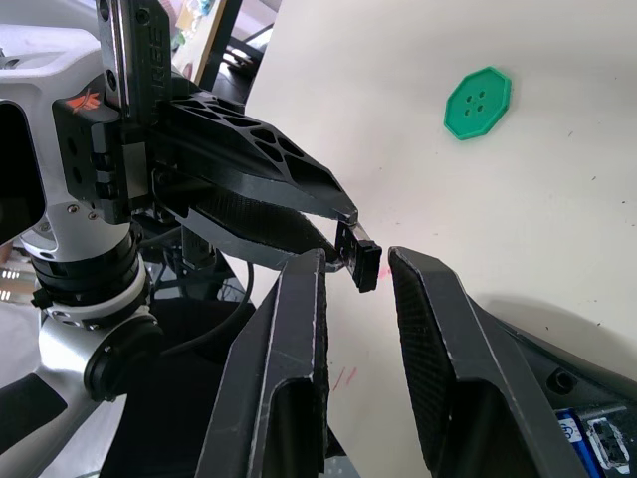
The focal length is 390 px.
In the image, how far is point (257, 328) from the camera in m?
0.068

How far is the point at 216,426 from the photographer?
0.054 m

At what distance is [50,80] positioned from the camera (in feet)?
0.429

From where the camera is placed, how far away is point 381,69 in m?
0.349

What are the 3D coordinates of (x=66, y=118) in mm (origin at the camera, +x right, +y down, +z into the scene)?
(-82, -39, 127)

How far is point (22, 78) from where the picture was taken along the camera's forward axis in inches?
4.95

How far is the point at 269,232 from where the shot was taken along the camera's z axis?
124 mm

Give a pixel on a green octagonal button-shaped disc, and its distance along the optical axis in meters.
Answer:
(476,103), 0.245 meters

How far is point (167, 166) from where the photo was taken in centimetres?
13.1

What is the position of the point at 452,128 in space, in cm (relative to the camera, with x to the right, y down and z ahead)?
(9.1, -7.1, 25.7)

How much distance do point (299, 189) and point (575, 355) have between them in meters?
0.152

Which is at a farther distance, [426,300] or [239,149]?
[239,149]

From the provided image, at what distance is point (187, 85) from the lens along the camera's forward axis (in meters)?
0.142

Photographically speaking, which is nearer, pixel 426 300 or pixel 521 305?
pixel 426 300

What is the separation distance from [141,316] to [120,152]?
0.682ft

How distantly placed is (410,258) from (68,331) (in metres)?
0.279

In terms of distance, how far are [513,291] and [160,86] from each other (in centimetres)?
18.9

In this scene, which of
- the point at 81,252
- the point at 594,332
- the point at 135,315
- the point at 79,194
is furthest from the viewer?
the point at 135,315
